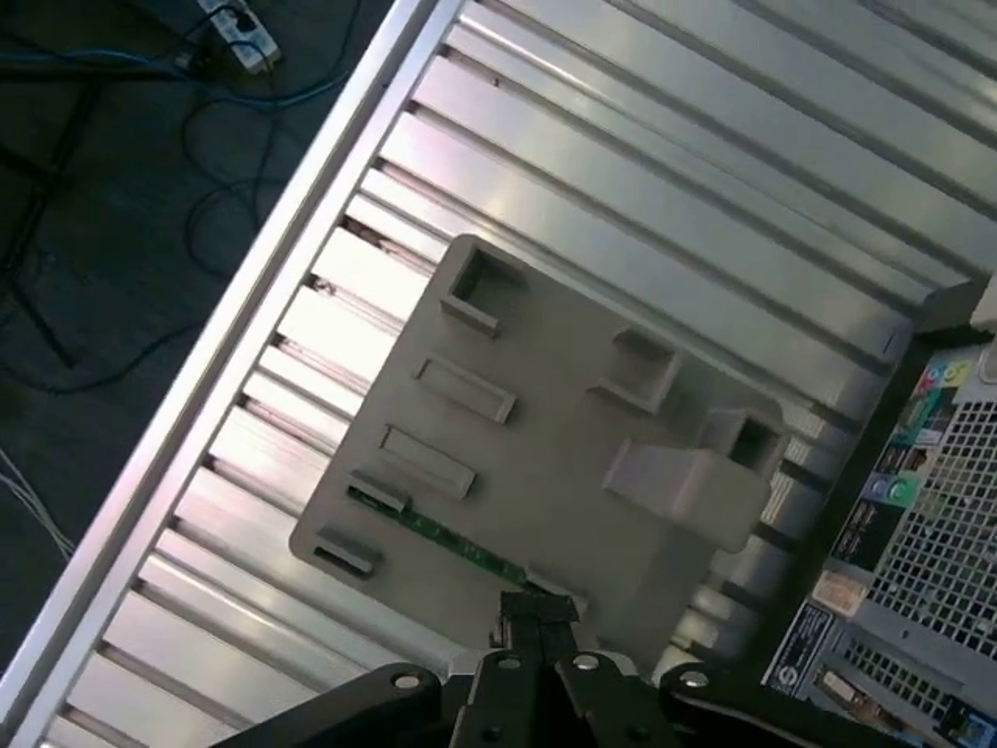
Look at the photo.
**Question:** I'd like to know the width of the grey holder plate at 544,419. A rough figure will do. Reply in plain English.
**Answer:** The grey holder plate at 544,419 is approximately 22 cm in width.

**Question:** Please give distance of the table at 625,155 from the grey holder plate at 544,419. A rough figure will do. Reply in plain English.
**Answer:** From the table at 625,155 to the grey holder plate at 544,419 it is 16 cm.

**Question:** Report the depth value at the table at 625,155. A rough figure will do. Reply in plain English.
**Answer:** The table at 625,155 has a depth from the camera of 37 cm.

